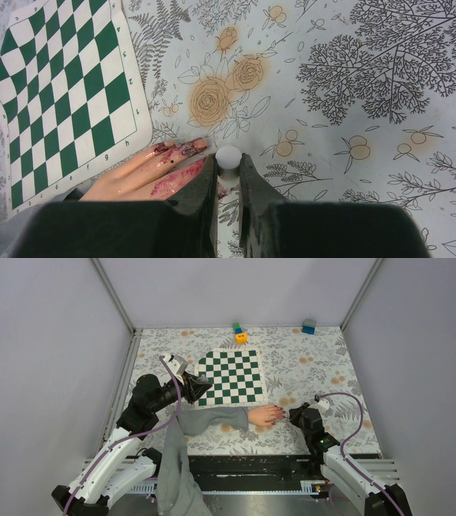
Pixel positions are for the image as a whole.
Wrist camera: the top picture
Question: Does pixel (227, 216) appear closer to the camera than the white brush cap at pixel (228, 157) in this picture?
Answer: no

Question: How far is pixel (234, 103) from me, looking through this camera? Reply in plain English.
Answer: It's about 19.0 centimeters away.

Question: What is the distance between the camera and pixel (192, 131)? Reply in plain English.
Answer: 20.8 centimeters from the camera.

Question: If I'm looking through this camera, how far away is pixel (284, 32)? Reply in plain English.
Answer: The camera is 17.6 centimeters from pixel (284, 32).

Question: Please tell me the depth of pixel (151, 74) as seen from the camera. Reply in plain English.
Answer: Looks like 24.1 centimeters.

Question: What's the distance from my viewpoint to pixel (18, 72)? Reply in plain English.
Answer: Roughly 39.7 centimeters from the viewpoint.

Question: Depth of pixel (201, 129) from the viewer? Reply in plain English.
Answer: Close to 20.3 centimeters.

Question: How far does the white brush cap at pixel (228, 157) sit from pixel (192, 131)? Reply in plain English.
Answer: 8.2 centimeters or so.

